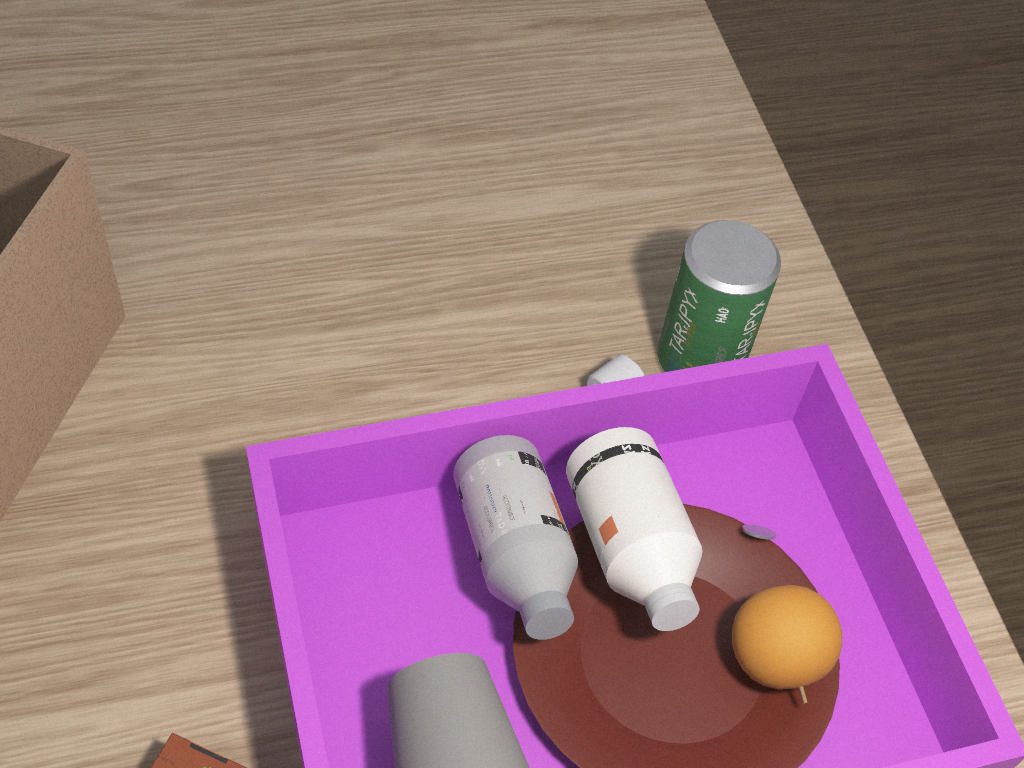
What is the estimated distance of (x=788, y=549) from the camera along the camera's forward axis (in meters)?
0.93

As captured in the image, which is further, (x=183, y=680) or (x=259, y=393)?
(x=259, y=393)

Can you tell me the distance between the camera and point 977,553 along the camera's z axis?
6.528 feet

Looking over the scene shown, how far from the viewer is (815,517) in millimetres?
949

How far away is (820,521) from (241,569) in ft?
1.29

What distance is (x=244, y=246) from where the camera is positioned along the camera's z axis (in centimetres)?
105.5

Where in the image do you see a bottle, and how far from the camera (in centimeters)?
(518,531), 83.6 centimeters

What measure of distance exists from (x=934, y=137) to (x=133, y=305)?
1854 millimetres

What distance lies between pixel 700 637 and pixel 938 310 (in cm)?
151.3

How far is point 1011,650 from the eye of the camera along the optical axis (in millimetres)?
905

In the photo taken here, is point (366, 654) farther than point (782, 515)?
No

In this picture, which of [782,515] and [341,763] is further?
[782,515]

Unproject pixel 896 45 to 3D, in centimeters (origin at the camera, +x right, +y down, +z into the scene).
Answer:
(73.8, -65.0, 263.5)

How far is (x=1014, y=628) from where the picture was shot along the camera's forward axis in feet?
6.31

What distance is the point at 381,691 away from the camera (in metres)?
0.85

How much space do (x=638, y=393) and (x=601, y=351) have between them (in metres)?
0.12

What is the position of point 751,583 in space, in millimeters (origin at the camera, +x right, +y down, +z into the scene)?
(158, 132, 905)

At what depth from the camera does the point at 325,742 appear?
83.0 centimetres
